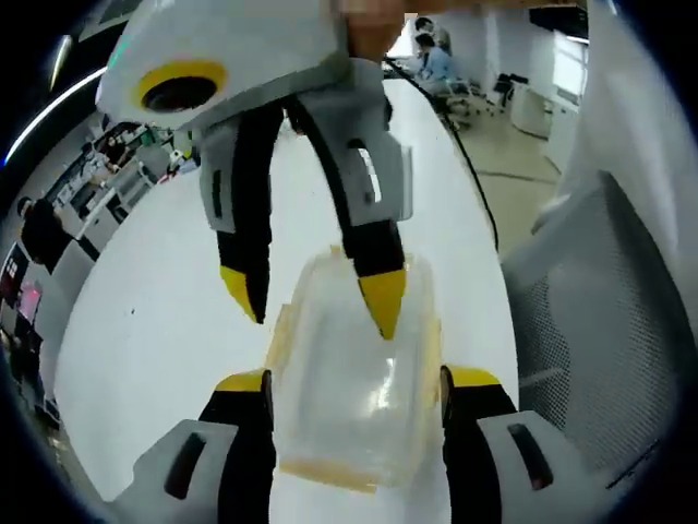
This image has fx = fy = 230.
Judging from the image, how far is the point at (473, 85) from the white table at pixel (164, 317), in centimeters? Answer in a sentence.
The distance of the point at (473, 85) from the white table at pixel (164, 317) is about 494.2 cm.
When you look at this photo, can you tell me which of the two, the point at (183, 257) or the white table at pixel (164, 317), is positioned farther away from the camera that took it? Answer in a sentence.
Out of the point at (183, 257) and the white table at pixel (164, 317), the one further from the camera is the point at (183, 257).
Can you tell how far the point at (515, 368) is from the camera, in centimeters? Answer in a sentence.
The camera sees the point at (515, 368) at a depth of 17.5 cm.
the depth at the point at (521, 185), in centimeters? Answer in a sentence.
The depth of the point at (521, 185) is 160.3 cm.
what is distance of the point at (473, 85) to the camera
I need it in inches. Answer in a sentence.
From the viewpoint of this photo, the point at (473, 85) is 114.5 in away.
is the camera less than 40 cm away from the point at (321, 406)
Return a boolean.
true
